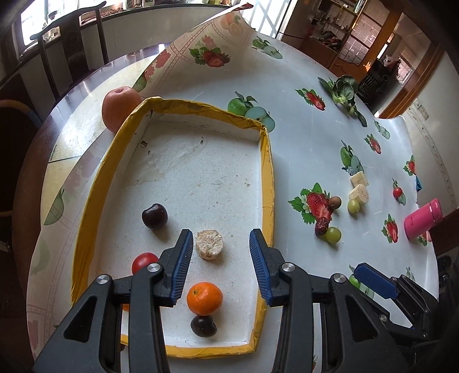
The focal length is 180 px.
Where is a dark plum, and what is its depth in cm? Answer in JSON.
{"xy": [154, 216], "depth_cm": 17.4}
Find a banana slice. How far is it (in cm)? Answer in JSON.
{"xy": [209, 244], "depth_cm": 17.9}
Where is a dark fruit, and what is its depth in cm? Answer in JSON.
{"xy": [204, 326], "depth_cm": 13.2}
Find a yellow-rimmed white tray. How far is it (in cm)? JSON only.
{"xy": [268, 184], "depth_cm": 20.6}
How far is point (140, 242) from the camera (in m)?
0.178
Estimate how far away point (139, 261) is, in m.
0.147
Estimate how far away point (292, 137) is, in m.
0.297
